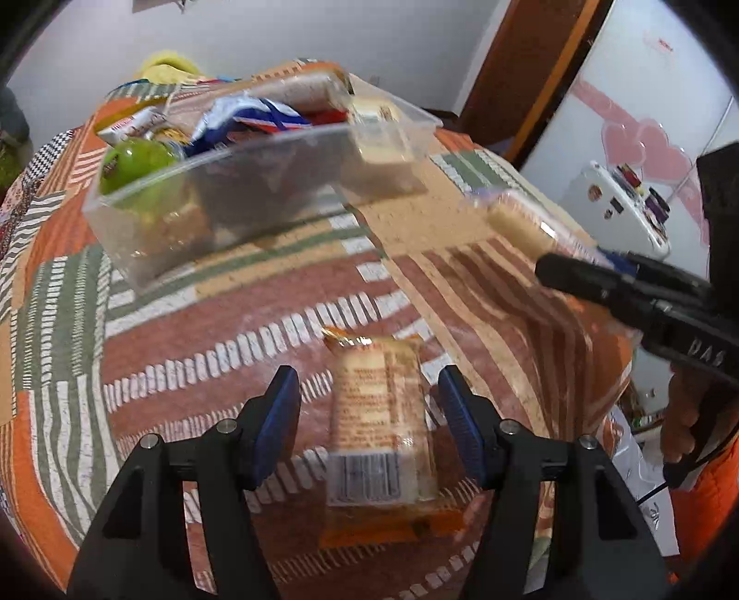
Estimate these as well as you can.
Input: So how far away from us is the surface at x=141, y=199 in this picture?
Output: ~111 mm
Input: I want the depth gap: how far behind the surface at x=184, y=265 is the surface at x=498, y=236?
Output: ~73 mm
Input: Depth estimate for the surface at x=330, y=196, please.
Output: ~205 mm
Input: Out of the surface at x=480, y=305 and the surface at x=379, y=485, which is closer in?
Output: the surface at x=379, y=485
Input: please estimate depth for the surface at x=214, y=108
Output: ~123 mm
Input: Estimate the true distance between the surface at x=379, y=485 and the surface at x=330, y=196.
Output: ~190 mm
